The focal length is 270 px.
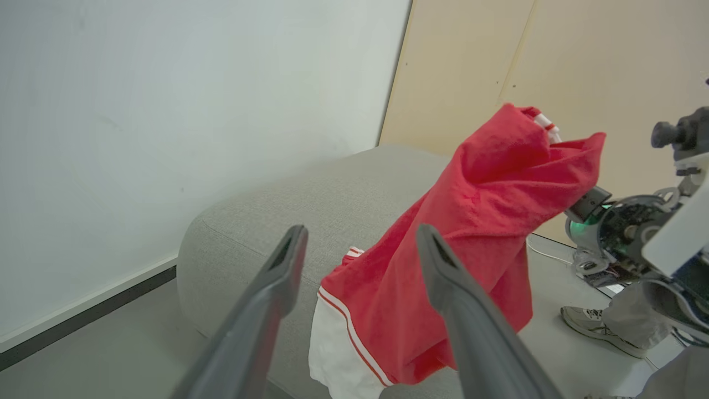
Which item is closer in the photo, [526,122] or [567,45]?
[526,122]

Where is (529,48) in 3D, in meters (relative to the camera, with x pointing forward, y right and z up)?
(1.244, 0.827, 0.780)

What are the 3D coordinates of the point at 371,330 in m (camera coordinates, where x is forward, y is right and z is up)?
(0.301, 0.018, -0.131)

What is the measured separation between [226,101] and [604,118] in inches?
62.64

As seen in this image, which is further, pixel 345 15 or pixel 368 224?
pixel 345 15

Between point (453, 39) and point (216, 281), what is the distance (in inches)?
61.11

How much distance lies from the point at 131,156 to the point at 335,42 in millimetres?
799

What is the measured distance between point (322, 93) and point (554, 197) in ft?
3.380

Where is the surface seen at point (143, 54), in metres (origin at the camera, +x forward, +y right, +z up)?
(0.495, -0.405, 0.304)

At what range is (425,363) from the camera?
0.247 m

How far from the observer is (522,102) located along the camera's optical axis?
1.336m

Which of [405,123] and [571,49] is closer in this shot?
[571,49]

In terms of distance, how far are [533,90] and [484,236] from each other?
151.0cm

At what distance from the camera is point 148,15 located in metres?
0.476

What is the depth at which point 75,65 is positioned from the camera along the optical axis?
16.25 inches

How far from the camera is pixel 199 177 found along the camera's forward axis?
70.6 cm

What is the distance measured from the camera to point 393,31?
138.8 cm

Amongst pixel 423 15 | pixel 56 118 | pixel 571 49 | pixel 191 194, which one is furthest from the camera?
pixel 423 15

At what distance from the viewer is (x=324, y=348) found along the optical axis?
36.7cm

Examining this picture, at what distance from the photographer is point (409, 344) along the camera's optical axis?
0.227m

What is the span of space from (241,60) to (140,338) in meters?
0.703

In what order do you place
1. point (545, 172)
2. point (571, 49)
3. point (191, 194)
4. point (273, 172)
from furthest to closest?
point (571, 49) → point (273, 172) → point (191, 194) → point (545, 172)

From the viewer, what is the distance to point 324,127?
1156 mm
